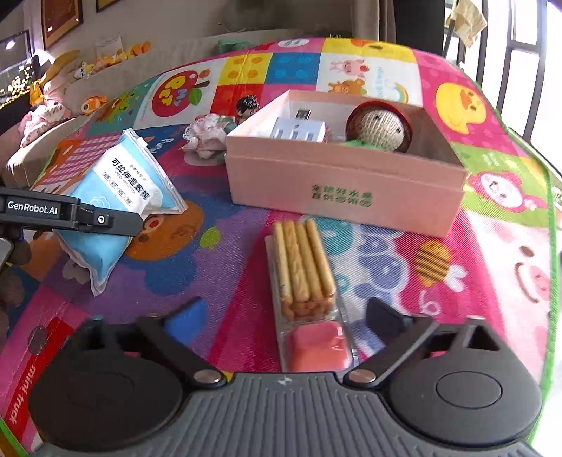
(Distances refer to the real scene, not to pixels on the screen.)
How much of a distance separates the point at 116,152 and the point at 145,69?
1.388 m

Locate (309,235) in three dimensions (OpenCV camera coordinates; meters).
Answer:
(0.017, -0.002, 0.184)

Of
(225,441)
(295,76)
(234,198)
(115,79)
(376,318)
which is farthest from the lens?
(115,79)

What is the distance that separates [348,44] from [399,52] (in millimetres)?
113

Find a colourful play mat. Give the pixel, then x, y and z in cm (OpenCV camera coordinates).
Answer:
(492,263), at (18.5, 2.3, 17.9)

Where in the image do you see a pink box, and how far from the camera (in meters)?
(344, 182), 0.196 meters

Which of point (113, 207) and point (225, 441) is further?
point (113, 207)

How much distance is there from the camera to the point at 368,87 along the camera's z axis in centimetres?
40.5

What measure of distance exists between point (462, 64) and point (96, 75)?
3876mm

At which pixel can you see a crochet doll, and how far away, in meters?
[379, 127], 0.240 meters

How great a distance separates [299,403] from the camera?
4.8cm

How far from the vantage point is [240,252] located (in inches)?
7.88

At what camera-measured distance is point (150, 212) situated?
8.44 inches

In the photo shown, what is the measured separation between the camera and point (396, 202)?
0.633 ft

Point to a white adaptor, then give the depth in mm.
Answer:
(298, 129), 234 mm

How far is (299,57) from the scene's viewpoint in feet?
1.436

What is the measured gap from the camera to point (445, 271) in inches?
6.94

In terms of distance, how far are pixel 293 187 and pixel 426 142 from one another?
0.589 ft

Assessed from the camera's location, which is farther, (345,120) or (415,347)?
(345,120)

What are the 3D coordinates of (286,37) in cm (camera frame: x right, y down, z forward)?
(0.5, -86.4, 89.2)

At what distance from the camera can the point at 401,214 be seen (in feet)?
0.653
